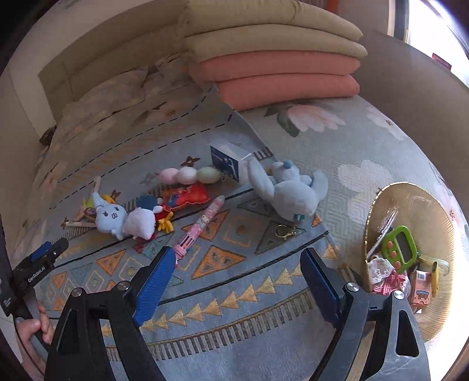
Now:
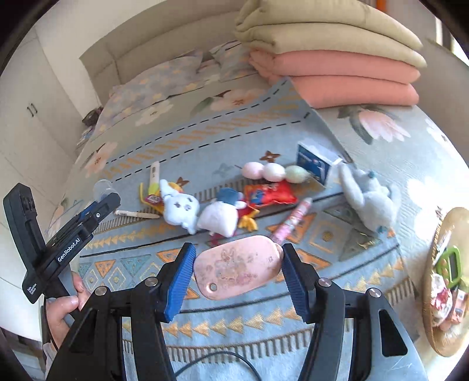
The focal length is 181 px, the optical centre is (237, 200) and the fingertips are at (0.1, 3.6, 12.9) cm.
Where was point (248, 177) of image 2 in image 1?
[165, 183]
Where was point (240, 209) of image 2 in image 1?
[158, 213]
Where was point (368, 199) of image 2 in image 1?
[278, 189]
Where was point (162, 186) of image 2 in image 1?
[95, 198]
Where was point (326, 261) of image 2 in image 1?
[240, 255]
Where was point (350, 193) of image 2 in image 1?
[258, 186]
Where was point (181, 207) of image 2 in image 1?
[109, 216]
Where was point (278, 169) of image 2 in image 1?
[190, 172]
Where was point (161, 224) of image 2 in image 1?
[98, 234]
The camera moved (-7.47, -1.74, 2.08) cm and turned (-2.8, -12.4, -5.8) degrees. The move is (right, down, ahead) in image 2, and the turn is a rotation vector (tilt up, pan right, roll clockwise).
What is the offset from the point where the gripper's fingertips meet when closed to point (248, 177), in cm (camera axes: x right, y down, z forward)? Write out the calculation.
Match in image 1: (165, 183)
Lens distortion: too large to triangulate
Estimated depth ≈ 30.1 cm
Right of the camera = (x − centre x) × depth / focal length = (248 − 237) × 30.1 / 181 = 1.8 cm
Down from the camera = (y − centre y) × depth / focal length = (177 − 200) × 30.1 / 181 = -3.8 cm
From the fingertips = (right, down, depth) − fingertips = (1.8, -3.8, 30.1) − (0.1, 3.6, 12.9) = (1.7, -7.4, 17.2) cm
If I closed now, would that point be between the fingertips? no
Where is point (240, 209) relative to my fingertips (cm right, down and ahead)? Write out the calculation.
Match in image 1: (158, 213)
Lens distortion: too large to triangulate
Estimated depth ≈ 28.2 cm
Right of the camera = (x − centre x) × depth / focal length = (240 − 237) × 28.2 / 181 = 0.5 cm
Down from the camera = (y − centre y) × depth / focal length = (209 − 200) × 28.2 / 181 = 1.4 cm
From the fingertips = (right, down, depth) − fingertips = (0.5, 1.4, 28.2) − (0.1, 3.6, 12.9) = (0.4, -2.2, 15.3) cm
If I closed now, would that point be between the fingertips? no
